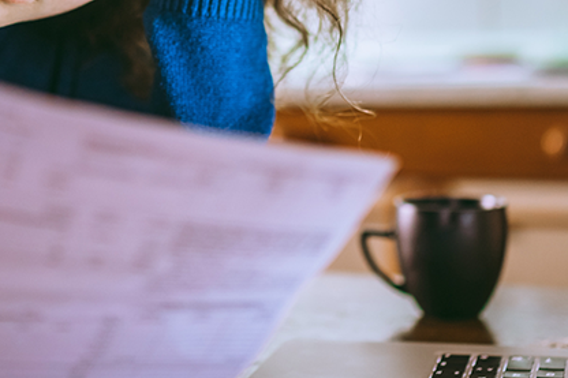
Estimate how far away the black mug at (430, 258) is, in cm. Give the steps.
Opposite edges: (360, 250), (507, 250)
Real size: about 12.1 cm
Size in pixels = 507 - 360 = 147 px
Focal length: about 1030 px
Distance from the camera = focal length * real size / size in pixels = 1030 * 12.1 / 147 = 84.8 cm
